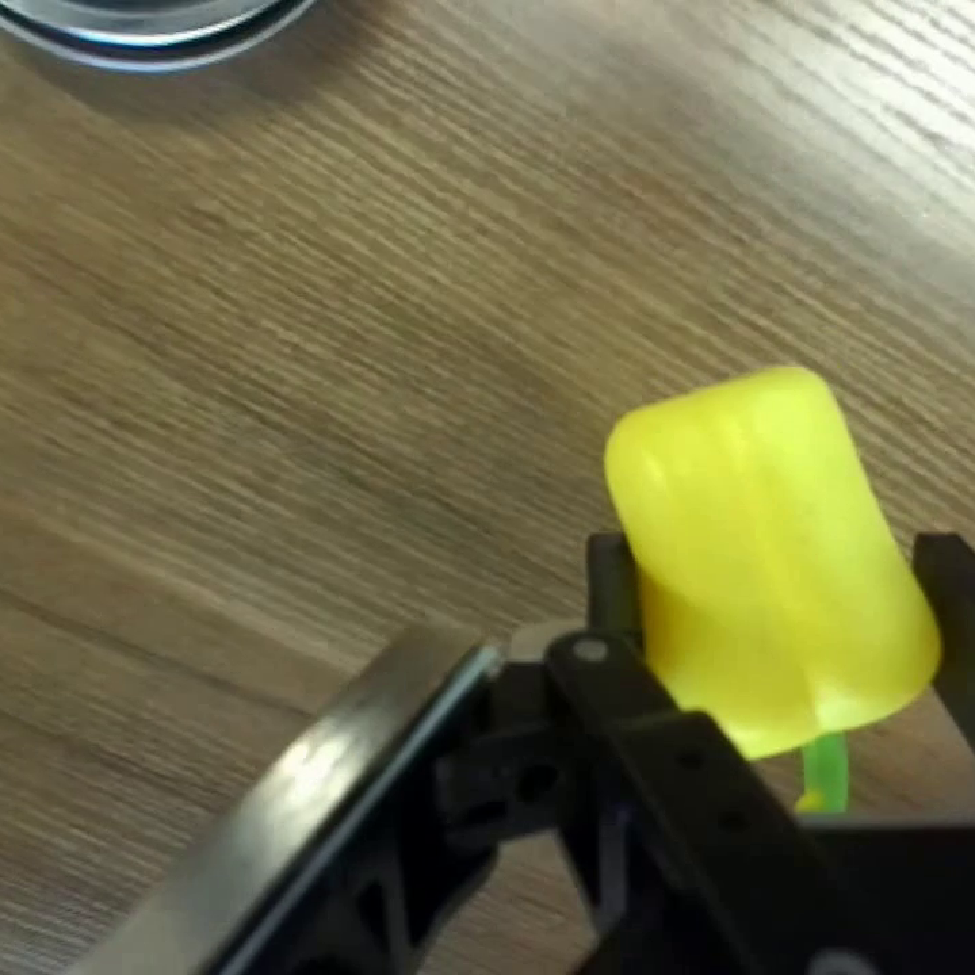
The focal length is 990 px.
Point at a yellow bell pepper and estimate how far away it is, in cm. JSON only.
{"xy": [754, 528], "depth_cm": 15.4}
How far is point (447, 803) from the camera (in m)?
0.107
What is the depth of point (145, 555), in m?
0.249
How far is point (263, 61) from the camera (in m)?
0.220
